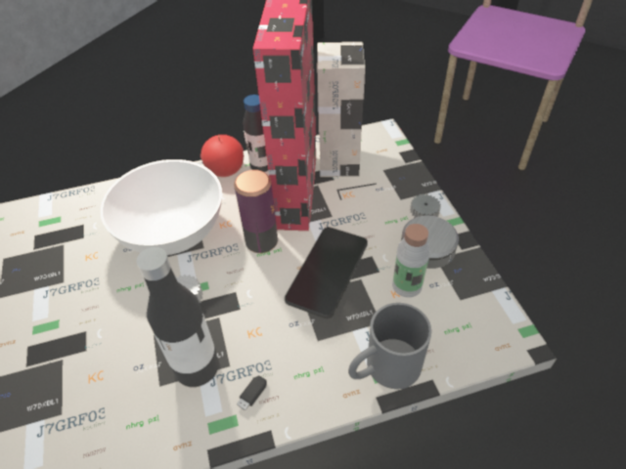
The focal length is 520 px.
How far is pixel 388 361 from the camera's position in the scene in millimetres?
621

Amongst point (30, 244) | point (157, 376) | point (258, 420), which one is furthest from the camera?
point (30, 244)

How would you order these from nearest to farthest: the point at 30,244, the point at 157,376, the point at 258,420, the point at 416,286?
the point at 258,420
the point at 157,376
the point at 416,286
the point at 30,244

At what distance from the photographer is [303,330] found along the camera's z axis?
73.1 centimetres

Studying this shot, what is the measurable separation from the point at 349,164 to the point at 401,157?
0.372 feet

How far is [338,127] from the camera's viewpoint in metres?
0.855

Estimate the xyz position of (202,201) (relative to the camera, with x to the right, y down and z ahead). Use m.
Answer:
(-0.184, -0.055, 0.876)

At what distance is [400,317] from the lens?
0.670 metres

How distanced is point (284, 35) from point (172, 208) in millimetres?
381

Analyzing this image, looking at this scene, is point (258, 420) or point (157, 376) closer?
point (258, 420)

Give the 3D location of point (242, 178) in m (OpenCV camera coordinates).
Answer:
(-0.101, -0.080, 0.744)

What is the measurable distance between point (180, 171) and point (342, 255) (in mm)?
309

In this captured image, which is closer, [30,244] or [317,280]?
[317,280]

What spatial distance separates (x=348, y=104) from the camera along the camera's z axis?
2.691 feet

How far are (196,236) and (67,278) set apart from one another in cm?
21.7

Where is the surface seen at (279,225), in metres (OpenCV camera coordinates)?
(-0.054, -0.015, 0.846)

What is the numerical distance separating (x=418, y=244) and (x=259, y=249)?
0.255 meters

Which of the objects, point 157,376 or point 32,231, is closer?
point 157,376

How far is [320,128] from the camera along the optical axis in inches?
33.73

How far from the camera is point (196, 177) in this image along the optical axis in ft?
2.868

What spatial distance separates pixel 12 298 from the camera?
782mm

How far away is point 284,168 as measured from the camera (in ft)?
2.471

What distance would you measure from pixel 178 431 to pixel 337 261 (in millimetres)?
326
